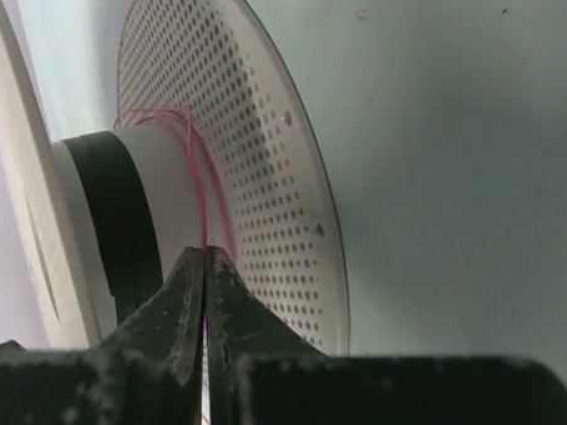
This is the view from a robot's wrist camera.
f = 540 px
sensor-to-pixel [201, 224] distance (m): 0.184
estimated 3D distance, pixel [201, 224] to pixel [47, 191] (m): 0.074
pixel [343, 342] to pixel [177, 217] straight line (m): 0.070
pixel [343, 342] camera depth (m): 0.143
